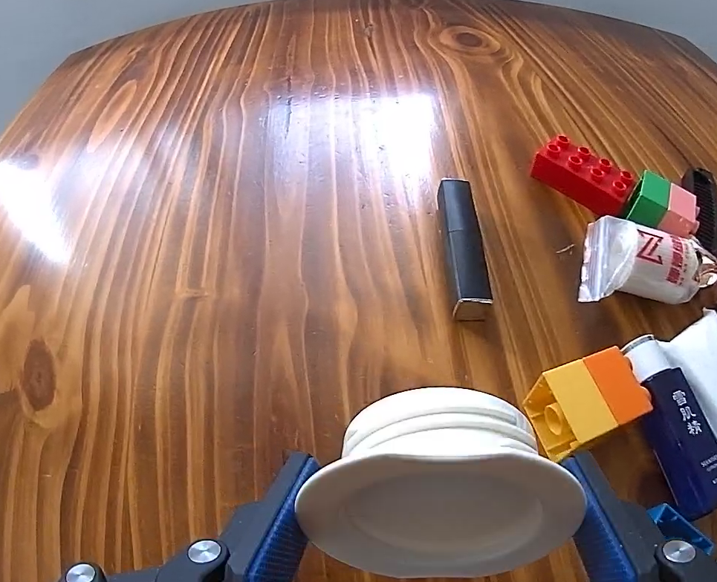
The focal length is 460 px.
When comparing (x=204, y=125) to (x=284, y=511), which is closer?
(x=284, y=511)

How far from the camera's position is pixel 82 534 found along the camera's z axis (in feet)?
0.51

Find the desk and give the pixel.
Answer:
[162, 262]

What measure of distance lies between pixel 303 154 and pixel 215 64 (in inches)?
7.98

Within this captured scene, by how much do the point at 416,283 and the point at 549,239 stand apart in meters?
0.08

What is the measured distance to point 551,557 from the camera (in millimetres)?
144

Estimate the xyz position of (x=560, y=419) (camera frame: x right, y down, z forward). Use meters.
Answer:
(0.074, 0.047, 0.153)

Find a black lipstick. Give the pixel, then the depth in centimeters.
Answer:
(465, 249), 21.6 centimeters

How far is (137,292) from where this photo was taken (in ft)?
0.77

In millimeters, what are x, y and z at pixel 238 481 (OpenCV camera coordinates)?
(-51, 76, 171)

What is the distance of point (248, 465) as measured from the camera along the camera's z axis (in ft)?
0.57

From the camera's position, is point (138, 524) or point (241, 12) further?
point (241, 12)

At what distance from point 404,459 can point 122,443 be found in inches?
6.33

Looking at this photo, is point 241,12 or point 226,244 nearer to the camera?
point 226,244

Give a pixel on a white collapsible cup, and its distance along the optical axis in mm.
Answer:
[441,486], 86 mm

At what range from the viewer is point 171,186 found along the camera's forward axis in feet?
0.94

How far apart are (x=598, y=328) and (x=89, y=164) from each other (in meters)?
0.38

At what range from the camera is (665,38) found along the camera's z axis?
0.52 metres

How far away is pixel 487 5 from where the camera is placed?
505mm

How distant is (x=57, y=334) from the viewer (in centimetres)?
22.1
